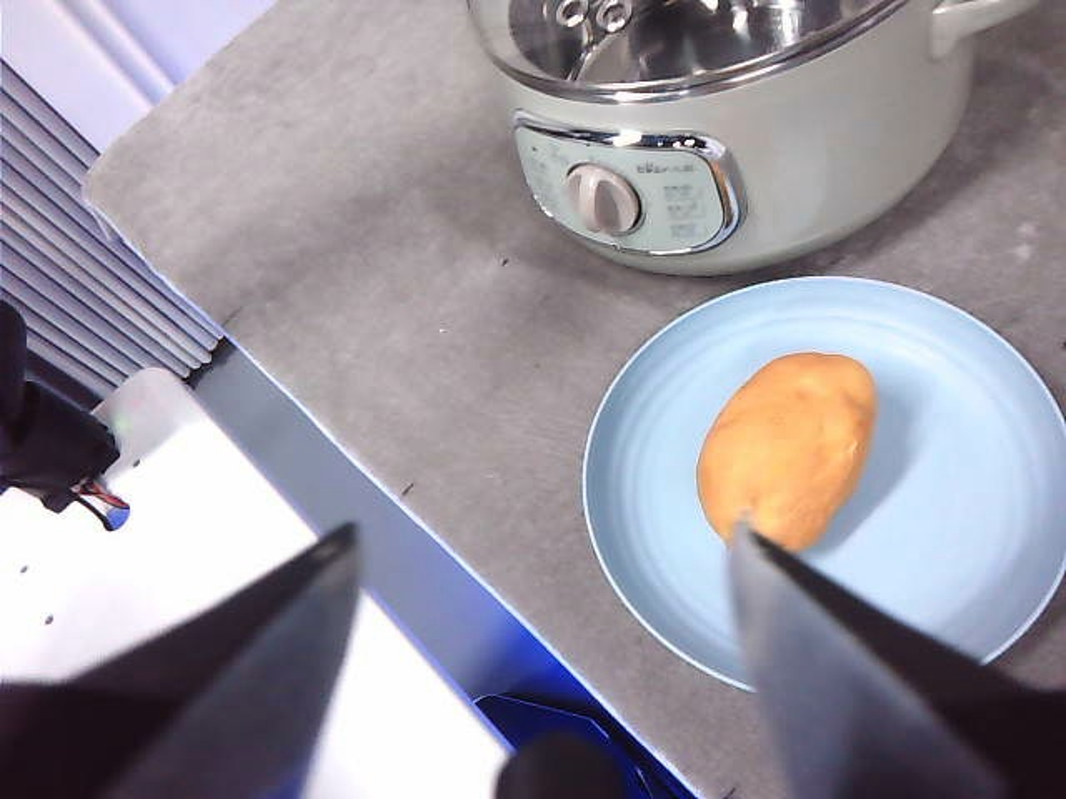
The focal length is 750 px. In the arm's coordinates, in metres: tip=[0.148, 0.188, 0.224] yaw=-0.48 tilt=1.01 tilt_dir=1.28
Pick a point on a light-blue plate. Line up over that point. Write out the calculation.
Light-blue plate: pixel (950, 536)
Going straight down, the gripper lands at: (689, 757)
Gap right in the picture ≈ 0.116 m
Gap up in the picture ≈ 0.076 m
Picture right, in the arm's axes = (cos(yaw), sin(yaw)) = (cos(-0.48), sin(-0.48)) = (0.887, -0.462)
Picture up, in the arm's axes = (-sin(yaw), cos(yaw)) = (0.462, 0.887)
Move = gap right · picture right + gap up · picture up = 0.116 · (0.887, -0.462) + 0.076 · (0.462, 0.887) = (0.138, 0.014) m
New position = tip + move = (0.148, 0.188) + (0.138, 0.014) = (0.286, 0.202) m
Length of the move = √(0.138² + 0.014²) = 0.139 m
Lined up before the move (within 0.02 m)? 0.139 ≥ 0.02, so no
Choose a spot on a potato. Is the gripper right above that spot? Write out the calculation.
Potato: pixel (787, 445)
Going straight down, the gripper lands at: (689, 757)
Gap right in the picture ≈ 0.056 m
Gap up in the picture ≈ 0.099 m
Picture right, in the arm's axes = (cos(yaw), sin(yaw)) = (cos(-0.48), sin(-0.48)) = (0.887, -0.462)
Picture up, in the arm's axes = (-sin(yaw), cos(yaw)) = (0.462, 0.887)
Move = gap right · picture right + gap up · picture up = 0.056 · (0.887, -0.462) + 0.099 · (0.462, 0.887) = (0.095, 0.062) m
New position = tip + move = (0.148, 0.188) + (0.095, 0.062) = (0.243, 0.250) m
Length of the move = √(0.095² + 0.062²) = 0.113 m
Lined up (within 0.02 m)? 0.113 ≥ 0.02, so no
